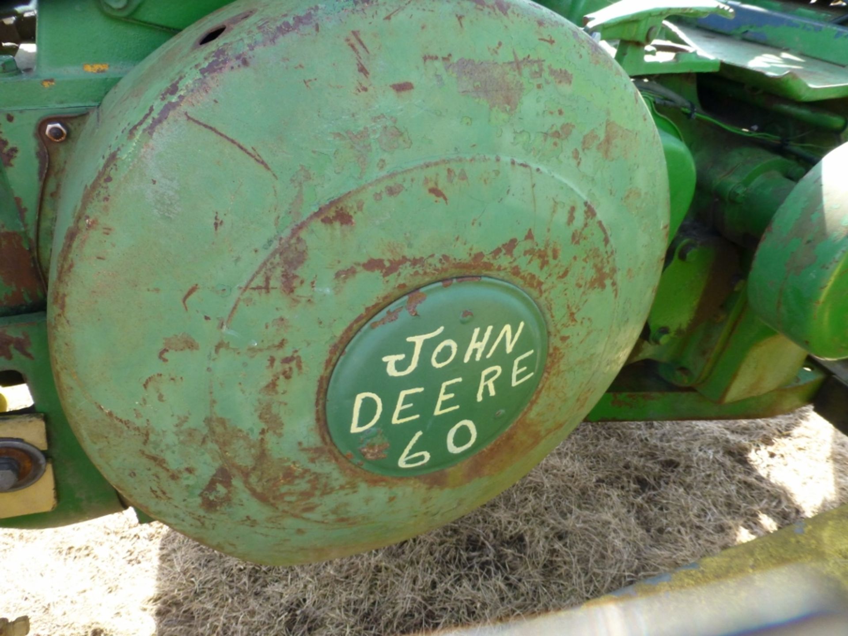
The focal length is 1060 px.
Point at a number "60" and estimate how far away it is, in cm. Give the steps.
Pixel: (451, 445)
Opposite edges: (398, 462), (476, 429)
Apparent size = √((476 − 398)² + (462 − 429)²) = 85 px
True size ≈ 7.4 cm
Distance from the camera = focal length × true size ÷ apparent size = 1060 × 7.4 ÷ 85 = 92.3 cm
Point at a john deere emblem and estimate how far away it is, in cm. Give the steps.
Pixel: (437, 376)
Opposite edges: (338, 447), (535, 304)
Apparent size = √((535 − 338)² + (447 − 304)²) = 243 px
True size ≈ 20.4 cm
Distance from the camera = focal length × true size ÷ apparent size = 1060 × 20.4 ÷ 243 = 89.0 cm
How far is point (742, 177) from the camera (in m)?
1.228
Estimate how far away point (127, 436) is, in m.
0.855
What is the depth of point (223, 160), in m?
0.783
